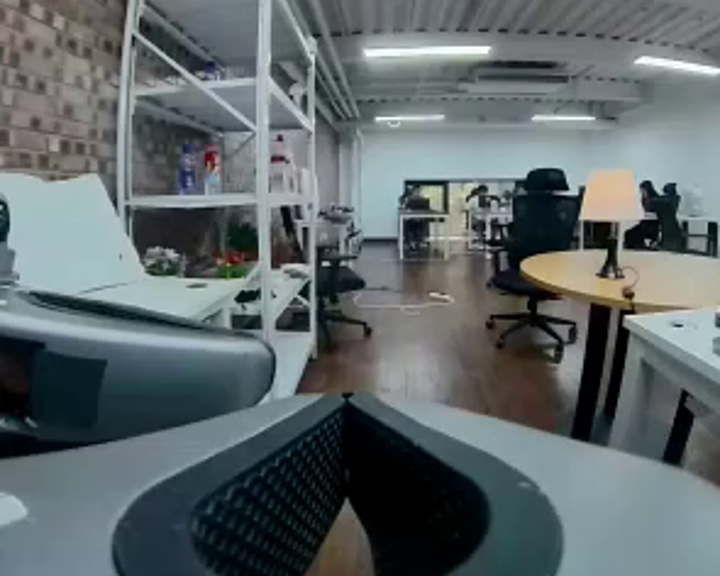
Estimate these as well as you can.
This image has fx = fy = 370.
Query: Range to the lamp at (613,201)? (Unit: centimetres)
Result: Somewhere near 102.6 centimetres.
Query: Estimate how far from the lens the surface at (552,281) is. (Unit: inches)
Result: 44.6 inches or so.
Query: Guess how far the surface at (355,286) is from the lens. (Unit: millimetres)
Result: Around 2570 millimetres.
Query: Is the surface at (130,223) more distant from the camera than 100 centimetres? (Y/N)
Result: Y
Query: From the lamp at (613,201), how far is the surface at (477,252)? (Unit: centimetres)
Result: I get 505.0 centimetres.
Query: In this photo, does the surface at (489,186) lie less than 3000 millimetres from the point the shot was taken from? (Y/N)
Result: N
